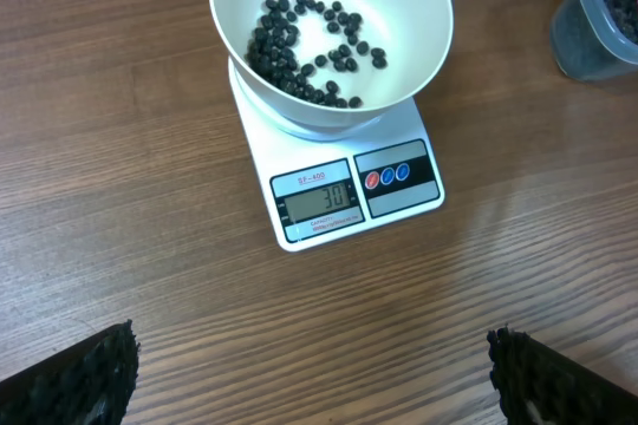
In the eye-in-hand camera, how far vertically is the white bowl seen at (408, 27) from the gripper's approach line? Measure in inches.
2.8 inches up
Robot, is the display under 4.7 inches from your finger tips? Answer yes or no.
No
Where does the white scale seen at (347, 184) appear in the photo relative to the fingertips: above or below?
Above
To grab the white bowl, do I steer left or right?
Right
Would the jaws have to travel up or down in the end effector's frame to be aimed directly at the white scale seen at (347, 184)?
Down
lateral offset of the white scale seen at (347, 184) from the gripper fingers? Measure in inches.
0.8 inches to the right
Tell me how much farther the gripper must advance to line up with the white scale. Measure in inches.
8.9 inches
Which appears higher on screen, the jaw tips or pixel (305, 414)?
The jaw tips
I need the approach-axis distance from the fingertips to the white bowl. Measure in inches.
10.7 inches
